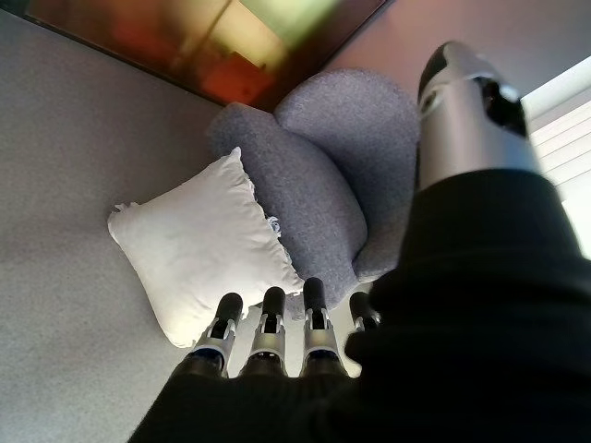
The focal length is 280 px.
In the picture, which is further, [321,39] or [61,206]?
[321,39]

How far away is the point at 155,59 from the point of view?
3.686 ft

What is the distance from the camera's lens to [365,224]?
1.034m

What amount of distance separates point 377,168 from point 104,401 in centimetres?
105.3

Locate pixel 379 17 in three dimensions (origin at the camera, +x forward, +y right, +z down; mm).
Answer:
(1260, 410, -930)

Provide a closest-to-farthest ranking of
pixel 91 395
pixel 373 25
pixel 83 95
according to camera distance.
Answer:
pixel 91 395 < pixel 83 95 < pixel 373 25

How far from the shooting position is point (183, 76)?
4.036 ft

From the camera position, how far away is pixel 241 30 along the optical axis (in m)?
1.147

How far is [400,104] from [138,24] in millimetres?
972

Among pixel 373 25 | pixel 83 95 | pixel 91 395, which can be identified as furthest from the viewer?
pixel 373 25

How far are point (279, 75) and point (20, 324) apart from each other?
1.380 meters

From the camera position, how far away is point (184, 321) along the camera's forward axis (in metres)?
0.652

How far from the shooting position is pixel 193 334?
67.7 cm

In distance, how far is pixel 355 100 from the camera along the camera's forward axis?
3.086 feet

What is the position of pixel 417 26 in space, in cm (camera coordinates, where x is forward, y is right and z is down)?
(117.5, 54.1, -83.3)

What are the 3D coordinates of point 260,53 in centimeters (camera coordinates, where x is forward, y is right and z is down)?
(127.8, -12.5, -77.9)

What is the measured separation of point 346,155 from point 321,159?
15.2 cm

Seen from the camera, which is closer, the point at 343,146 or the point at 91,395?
the point at 91,395

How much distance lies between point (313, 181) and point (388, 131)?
0.428 metres

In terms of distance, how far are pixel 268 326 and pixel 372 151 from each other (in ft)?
3.523

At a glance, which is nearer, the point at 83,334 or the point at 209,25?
the point at 83,334

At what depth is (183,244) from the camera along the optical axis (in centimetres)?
62.3

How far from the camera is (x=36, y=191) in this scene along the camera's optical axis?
643 millimetres
